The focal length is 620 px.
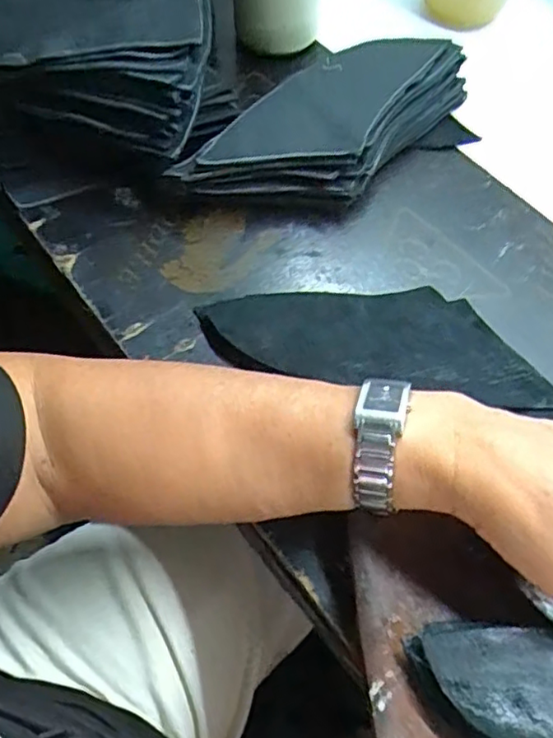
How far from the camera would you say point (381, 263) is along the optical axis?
1.247 ft

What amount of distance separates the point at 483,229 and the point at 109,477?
0.898 feet

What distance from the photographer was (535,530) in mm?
238

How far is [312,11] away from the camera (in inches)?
16.54

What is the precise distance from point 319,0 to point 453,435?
1.054 ft

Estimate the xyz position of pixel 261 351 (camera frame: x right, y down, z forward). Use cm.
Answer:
(-0.8, -1.0, 34.4)

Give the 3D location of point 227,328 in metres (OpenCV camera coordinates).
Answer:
(-0.028, -0.023, 0.351)

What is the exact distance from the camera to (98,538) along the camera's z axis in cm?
40.6

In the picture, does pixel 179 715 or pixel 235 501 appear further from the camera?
pixel 179 715

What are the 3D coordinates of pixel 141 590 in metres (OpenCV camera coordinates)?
(-0.082, 0.135, 0.380)

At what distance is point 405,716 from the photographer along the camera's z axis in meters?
0.260

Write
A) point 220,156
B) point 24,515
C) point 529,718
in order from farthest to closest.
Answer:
1. point 220,156
2. point 24,515
3. point 529,718

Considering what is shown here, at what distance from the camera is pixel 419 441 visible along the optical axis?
0.830 feet

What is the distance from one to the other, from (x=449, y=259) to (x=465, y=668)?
234 millimetres

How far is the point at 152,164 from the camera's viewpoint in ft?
1.267

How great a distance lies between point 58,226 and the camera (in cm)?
39.1

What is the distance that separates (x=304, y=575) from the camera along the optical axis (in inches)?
11.94

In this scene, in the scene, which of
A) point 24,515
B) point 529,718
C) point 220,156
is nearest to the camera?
point 529,718

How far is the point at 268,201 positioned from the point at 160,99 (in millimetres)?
85

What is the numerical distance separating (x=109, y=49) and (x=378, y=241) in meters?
0.189

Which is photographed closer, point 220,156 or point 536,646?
point 536,646

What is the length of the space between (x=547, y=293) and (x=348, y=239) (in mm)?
127

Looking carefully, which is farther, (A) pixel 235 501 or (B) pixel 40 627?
(B) pixel 40 627
